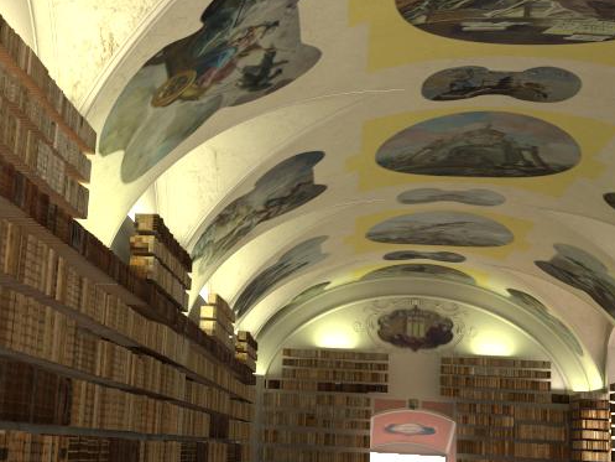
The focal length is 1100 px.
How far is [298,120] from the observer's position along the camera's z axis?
1789cm

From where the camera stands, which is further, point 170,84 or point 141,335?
point 141,335

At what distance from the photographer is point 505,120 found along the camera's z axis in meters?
19.4

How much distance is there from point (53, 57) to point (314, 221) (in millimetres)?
14727

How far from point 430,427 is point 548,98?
821 inches

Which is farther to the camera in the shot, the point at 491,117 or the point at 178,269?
the point at 491,117

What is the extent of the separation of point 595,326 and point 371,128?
17287mm

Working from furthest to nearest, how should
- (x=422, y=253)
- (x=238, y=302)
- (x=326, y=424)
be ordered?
(x=326, y=424) → (x=422, y=253) → (x=238, y=302)

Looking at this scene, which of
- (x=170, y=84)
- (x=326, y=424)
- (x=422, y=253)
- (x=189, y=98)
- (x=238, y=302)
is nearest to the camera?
(x=170, y=84)

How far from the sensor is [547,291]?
33.5 meters

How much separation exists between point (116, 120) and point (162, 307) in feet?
14.3

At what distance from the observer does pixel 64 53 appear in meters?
11.3

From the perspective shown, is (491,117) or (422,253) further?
(422,253)

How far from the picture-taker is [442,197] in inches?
999

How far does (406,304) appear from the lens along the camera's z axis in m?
36.6

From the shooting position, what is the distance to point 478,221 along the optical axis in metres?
27.5

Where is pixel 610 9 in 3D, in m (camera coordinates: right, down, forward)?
(3.86, -2.83, 14.33)

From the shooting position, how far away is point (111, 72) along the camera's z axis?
37.3 feet

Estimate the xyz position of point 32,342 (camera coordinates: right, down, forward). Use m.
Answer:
(-2.35, 0.96, 9.27)

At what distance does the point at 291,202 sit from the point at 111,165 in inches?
374

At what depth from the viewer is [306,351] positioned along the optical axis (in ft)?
117

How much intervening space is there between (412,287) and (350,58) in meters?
21.8

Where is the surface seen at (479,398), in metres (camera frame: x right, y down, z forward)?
(5.36, 5.23, 35.12)
